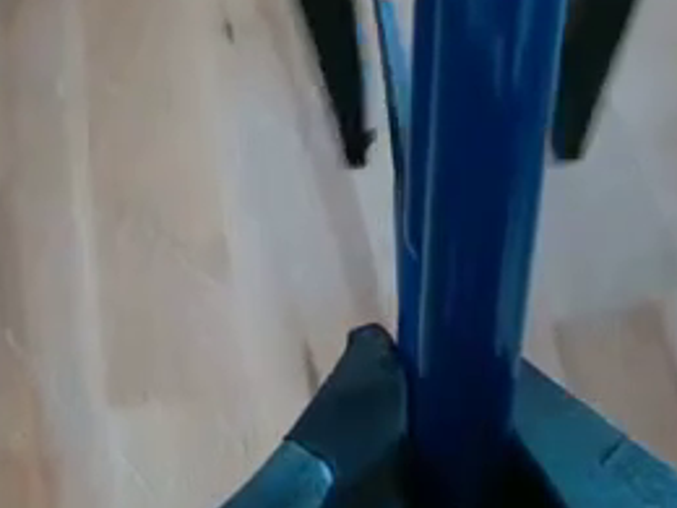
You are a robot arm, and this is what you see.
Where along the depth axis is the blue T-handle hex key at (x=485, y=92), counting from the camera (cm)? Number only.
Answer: 6.3
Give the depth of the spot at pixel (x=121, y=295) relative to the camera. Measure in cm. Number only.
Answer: 26.8
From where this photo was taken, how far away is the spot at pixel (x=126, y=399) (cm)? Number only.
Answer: 25.1
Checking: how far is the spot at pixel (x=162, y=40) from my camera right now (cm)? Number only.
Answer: 31.5
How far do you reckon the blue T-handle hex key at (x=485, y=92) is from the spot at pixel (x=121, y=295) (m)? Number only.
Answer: 0.221
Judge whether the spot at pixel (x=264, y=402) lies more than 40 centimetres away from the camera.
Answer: No
